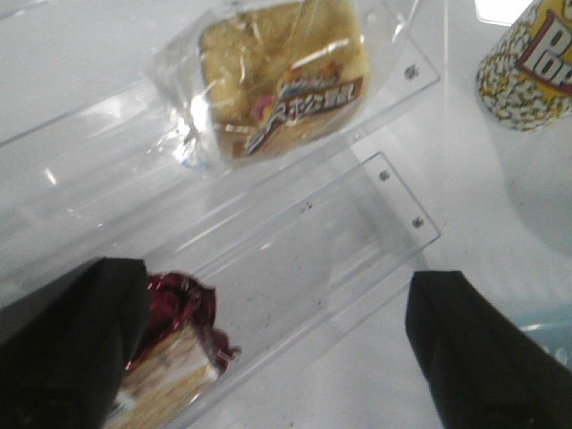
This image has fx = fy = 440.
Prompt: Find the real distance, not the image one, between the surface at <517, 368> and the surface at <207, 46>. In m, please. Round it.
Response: 0.15m

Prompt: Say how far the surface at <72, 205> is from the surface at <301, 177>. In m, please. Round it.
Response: 0.17m

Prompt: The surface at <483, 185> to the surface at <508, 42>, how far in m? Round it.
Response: 0.12m

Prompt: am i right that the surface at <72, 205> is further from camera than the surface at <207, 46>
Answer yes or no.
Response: Yes

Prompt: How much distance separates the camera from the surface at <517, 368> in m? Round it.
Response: 0.07m

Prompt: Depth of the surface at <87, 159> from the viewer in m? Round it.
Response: 0.34m

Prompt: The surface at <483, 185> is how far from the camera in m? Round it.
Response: 0.39m

